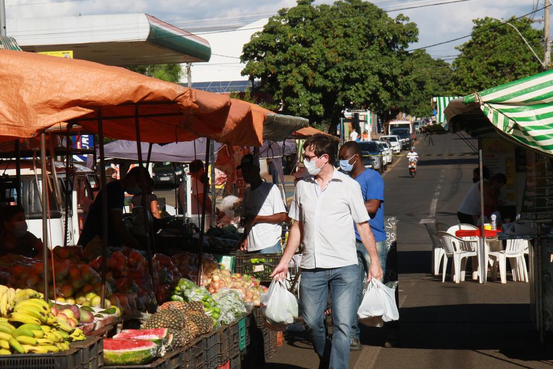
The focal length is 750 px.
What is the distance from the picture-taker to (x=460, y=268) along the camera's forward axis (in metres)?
12.8

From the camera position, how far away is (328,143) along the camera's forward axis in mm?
6239

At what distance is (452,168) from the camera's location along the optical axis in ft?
148

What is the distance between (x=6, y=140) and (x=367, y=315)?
136 inches

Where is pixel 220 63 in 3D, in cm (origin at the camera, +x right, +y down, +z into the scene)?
(-514, -1105, 6802)

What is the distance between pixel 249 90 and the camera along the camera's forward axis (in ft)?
150

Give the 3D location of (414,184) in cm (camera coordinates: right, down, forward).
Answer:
(675, 1, 3660)

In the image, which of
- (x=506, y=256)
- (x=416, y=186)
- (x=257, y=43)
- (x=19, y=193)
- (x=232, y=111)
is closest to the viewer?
(x=232, y=111)

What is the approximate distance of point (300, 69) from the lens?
137 ft

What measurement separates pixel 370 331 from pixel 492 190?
228 inches

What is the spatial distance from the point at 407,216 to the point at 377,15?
74.0 feet

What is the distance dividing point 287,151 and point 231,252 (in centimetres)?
1223

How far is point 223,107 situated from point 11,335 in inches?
102

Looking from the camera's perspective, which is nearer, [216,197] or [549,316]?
[549,316]

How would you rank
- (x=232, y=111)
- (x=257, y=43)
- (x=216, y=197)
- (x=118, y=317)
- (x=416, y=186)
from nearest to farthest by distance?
(x=118, y=317)
(x=232, y=111)
(x=216, y=197)
(x=416, y=186)
(x=257, y=43)

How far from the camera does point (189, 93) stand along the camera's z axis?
539 cm

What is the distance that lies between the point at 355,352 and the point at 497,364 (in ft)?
4.85

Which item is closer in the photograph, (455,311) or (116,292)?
(116,292)

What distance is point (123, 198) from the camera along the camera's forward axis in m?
8.31

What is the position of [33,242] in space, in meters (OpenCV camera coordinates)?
(-2.41, 0.57, 7.36)

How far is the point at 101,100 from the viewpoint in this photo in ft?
15.7

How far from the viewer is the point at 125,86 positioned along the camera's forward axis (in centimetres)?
494

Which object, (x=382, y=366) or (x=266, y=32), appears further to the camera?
(x=266, y=32)
